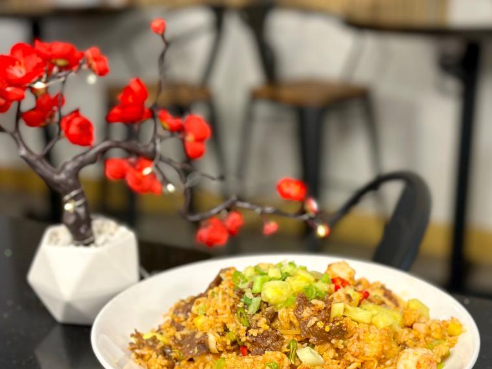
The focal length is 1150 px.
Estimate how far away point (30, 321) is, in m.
0.939
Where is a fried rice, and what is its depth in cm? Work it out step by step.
Location: (297, 344)
Edges: (130, 344), (452, 344)
Span in pixels = 452 − 130 = 322 px
Physical span ≈ 21.6 cm
Distance from the camera = focal length × physical span ÷ span in pixels = 1150 × 21.6 ÷ 322 = 77.1 cm
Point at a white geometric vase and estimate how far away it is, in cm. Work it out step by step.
Location: (83, 271)
Edges: (37, 295), (136, 244)
Span in pixels = √((136 − 37)² + (295 − 244)²) = 111 px
Physical span ≈ 8.8 cm
Distance from the camera = focal length × physical span ÷ span in pixels = 1150 × 8.8 ÷ 111 = 91.2 cm
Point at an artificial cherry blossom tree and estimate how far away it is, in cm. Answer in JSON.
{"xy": [131, 152], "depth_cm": 89.0}
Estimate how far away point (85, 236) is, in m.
0.918
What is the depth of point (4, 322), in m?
0.939
